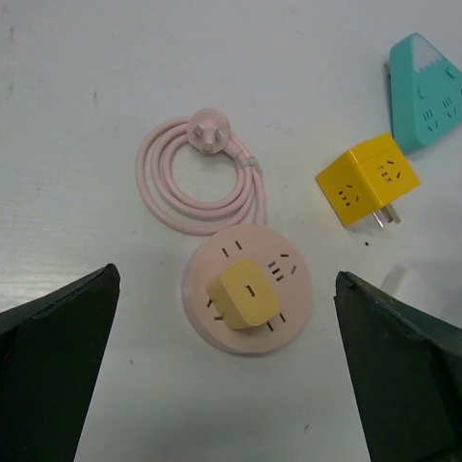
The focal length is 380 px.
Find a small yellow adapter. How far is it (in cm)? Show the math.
Position in the image: (241, 293)
Opposite edges: (225, 268), (261, 325)
Size in the image = √((261 − 225)² + (325 − 268)²) = 67 px
Physical size ≈ 4.2 cm
Depth = focal length × physical size / size in the image = 380 × 4.2 / 67 = 23.8 cm
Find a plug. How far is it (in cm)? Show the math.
Position in the image: (372, 175)
Opposite edges: (334, 210), (409, 164)
Size in the image = √((409 − 334)² + (210 − 164)²) = 88 px
Physical size ≈ 7.9 cm
Depth = focal length × physical size / size in the image = 380 × 7.9 / 88 = 34.1 cm
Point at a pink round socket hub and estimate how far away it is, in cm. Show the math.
Position in the image: (256, 243)
Opposite edges: (246, 224), (246, 352)
Size in the image = 352 − 224 = 128 px
Physical size ≈ 9.8 cm
Depth = focal length × physical size / size in the image = 380 × 9.8 / 128 = 29.1 cm
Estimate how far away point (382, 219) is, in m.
0.389
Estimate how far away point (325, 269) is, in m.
0.349
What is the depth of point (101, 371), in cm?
26.4
